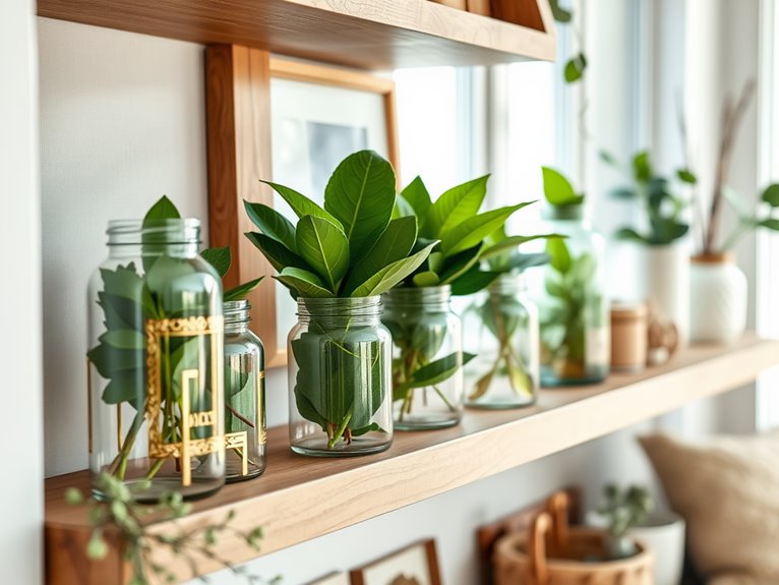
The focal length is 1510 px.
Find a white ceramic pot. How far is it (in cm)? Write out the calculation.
Pixel: (665, 284)
Edges: (654, 246), (683, 346)
Span in pixels = sqrt((683 - 654)^2 + (346 - 246)^2) = 104 px
Physical span ≈ 14.4 cm
Depth = focal length * physical span / span in pixels = 1510 * 14.4 / 104 = 209.1 cm
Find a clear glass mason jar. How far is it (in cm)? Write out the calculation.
Pixel: (157, 361)
Edges: (148, 221), (161, 493)
Span in pixels = sqrt((161 - 148)^2 + (493 - 221)^2) = 272 px
Physical span ≈ 22.1 cm
Depth = focal length * physical span / span in pixels = 1510 * 22.1 / 272 = 122.7 cm
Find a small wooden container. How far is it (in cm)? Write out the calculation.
Pixel: (628, 337)
Edges: (627, 370), (630, 303)
Span in pixels = sqrt((630 - 627)^2 + (370 - 303)^2) = 67 px
Physical span ≈ 8.4 cm
Depth = focal length * physical span / span in pixels = 1510 * 8.4 / 67 = 189.3 cm
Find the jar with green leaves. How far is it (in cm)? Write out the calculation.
Pixel: (341, 303)
Edges: (338, 453), (347, 157)
Span in pixels = sqrt((347 - 338)^2 + (453 - 157)^2) = 296 px
Physical span ≈ 26.3 cm
Depth = focal length * physical span / span in pixels = 1510 * 26.3 / 296 = 134.2 cm
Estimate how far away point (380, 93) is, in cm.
164.9
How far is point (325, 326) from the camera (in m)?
1.34
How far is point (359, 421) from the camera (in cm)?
134.8
